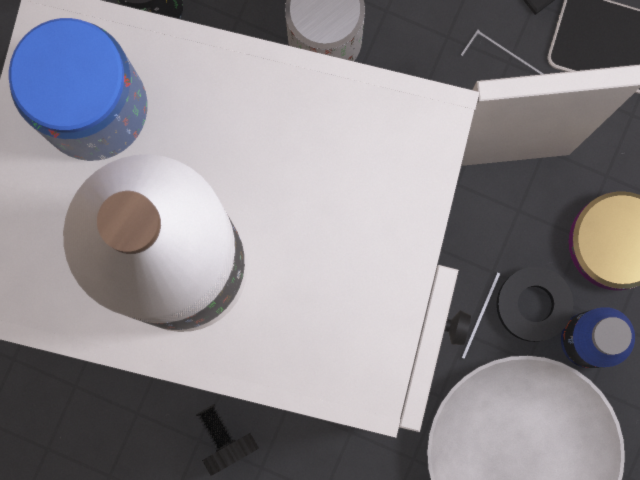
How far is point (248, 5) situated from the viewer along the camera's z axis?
148.5 cm

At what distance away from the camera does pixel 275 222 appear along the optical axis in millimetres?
1119

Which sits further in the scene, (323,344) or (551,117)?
(551,117)

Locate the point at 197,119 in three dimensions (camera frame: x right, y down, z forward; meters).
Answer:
(-0.084, -0.082, 1.125)

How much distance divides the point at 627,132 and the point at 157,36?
0.518m

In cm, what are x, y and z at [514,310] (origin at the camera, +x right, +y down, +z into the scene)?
(17.0, 6.2, 144.1)

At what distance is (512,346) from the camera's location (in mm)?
1458

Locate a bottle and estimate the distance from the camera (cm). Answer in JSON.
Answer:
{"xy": [598, 338], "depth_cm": 133.5}

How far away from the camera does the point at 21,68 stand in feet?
3.292

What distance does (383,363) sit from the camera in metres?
1.110

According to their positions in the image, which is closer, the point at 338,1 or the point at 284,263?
the point at 284,263

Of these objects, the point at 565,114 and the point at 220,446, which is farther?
the point at 220,446

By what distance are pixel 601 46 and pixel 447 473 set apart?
0.403 meters

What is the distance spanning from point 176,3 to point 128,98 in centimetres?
42.1

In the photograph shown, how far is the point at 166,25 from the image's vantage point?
1.131 m

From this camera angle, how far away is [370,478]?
1.448 m

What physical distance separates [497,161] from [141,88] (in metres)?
0.467

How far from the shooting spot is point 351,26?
4.460 ft
